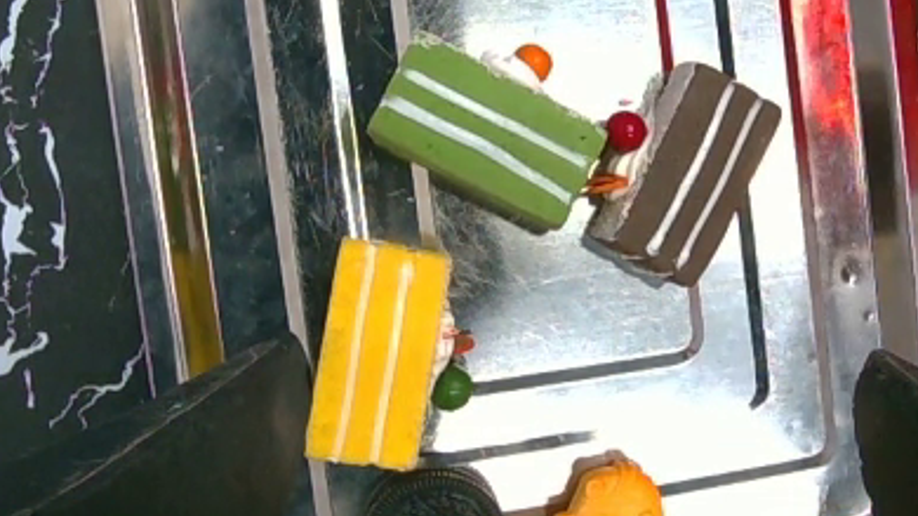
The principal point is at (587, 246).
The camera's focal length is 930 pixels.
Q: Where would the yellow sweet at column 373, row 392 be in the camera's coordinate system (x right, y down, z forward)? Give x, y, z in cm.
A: (-6.2, 4.2, 26.5)
